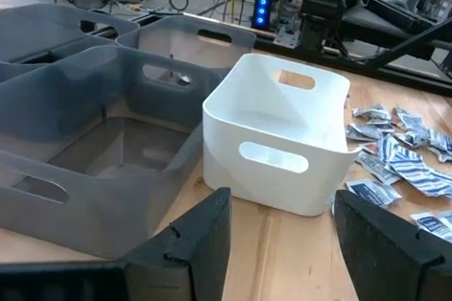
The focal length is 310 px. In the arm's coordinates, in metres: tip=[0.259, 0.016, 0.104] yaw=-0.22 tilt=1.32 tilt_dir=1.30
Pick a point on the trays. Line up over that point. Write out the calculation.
Trays: at (279, 185)
Spot straight below the gripper: below the picture
Offset right in the picture: about 0.032 m
Offset up in the picture: about 0.138 m
Picture right, in the arm's axes = (cos(yaw), sin(yaw)) = (cos(-0.22), sin(-0.22)) = (0.976, -0.218)
Picture up, in the arm's axes = (-sin(yaw), cos(yaw)) = (0.218, 0.976)
Move = offset right * picture right + offset up * picture up = 0.032 * (0.976, -0.218) + 0.138 * (0.218, 0.976) = (0.061, 0.128) m
Target = tip + move = (0.259, 0.016) + (0.061, 0.128) = (0.320, 0.144) m
Distance to move = sqrt(0.061^2 + 0.128^2) = 0.142 m
Lined up before the move (within 0.02 m)? 0.142 >= 0.02, so no
